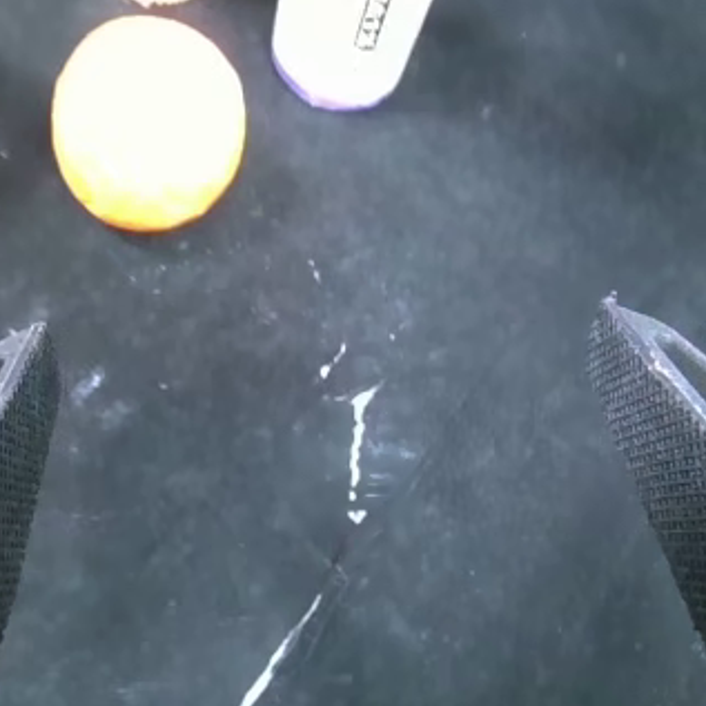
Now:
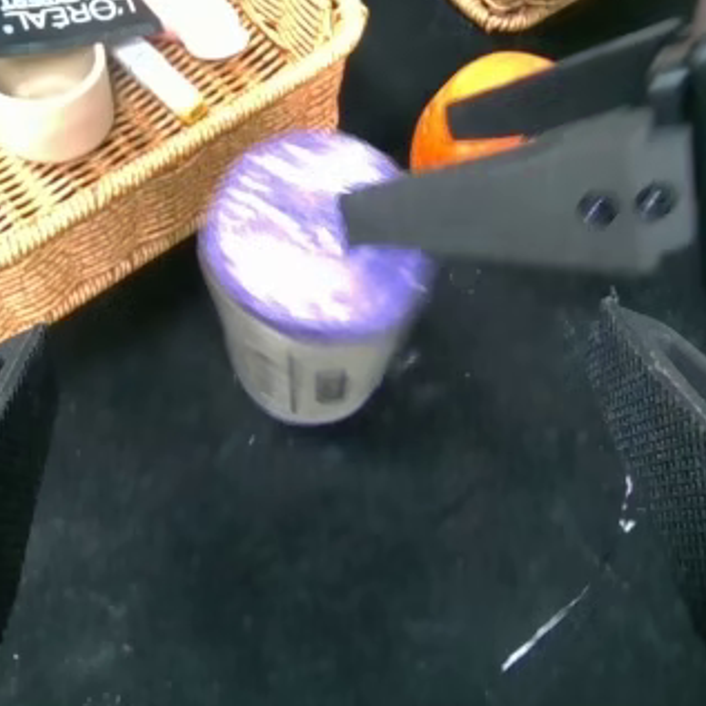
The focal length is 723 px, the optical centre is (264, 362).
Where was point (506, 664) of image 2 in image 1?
[245, 705]
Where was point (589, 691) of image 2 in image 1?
out of view
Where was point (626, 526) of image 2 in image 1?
[357, 517]
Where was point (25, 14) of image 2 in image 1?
out of view
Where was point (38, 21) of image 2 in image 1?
out of view
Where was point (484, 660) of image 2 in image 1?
out of view
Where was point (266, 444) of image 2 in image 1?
out of view
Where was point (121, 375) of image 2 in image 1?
out of view
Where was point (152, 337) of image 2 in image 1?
out of view
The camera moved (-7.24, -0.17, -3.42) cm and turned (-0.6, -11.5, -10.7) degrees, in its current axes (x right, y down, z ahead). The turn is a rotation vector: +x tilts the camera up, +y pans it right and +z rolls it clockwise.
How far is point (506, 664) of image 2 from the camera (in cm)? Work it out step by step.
In image 1: (245, 705)
Lens distortion: small
Corrected for the turn = (245, 705) rotated by (0.6, 11.5, 10.7) degrees = (327, 702)
Shift in x = 327 - 506 = -179 px
Pixels from centre = 327 - 264 = 63 px
Depth = (focal length · move right - pixels from centre · move ahead) / shift = (723 · (-7.24) - 63 · (-3.42)) / (-179) = (-5234.52 - (-215.46)) / (-179) = -5019.06 / (-179) = 28.0 cm
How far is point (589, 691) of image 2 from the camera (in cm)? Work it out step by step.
In image 1: out of view, so can't triangulate
Depth ≈ 27.1 cm
